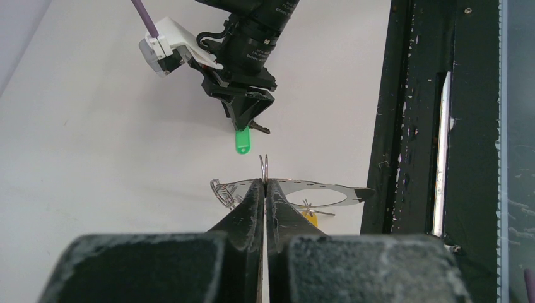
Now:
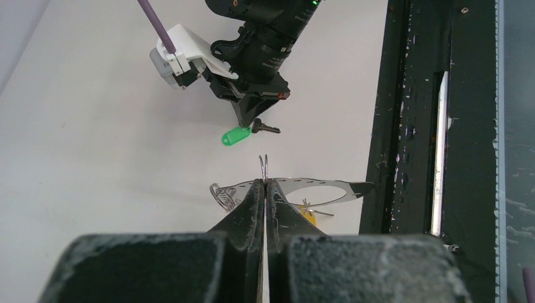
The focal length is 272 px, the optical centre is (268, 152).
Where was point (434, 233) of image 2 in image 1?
[435, 233]
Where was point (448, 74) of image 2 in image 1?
[451, 75]
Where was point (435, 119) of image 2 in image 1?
[437, 120]
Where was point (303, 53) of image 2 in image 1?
[305, 52]
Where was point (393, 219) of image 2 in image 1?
[394, 219]
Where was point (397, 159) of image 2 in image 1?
[399, 159]
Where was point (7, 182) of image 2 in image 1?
[8, 178]
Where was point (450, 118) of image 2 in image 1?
[452, 119]
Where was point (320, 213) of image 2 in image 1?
[321, 213]
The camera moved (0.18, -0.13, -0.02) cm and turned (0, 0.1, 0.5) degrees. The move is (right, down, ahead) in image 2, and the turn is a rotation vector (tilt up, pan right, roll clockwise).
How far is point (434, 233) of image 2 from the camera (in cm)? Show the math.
Same point in image 1: (435, 233)
Lens distortion: small
Without the rotation = (435, 233) rotated by (0, -0.1, -0.5) degrees = (435, 231)
Parallax in y = 231 - 233 = -2 px, too small to triangulate
Depth ≈ 33.2 cm
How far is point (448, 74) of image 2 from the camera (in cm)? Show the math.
Same point in image 1: (451, 75)
Lens distortion: small
Without the rotation = (451, 75) rotated by (0, -0.1, -0.5) degrees = (450, 73)
Parallax in x = 450 - 448 = 2 px, too small to triangulate
Depth ≈ 38.9 cm
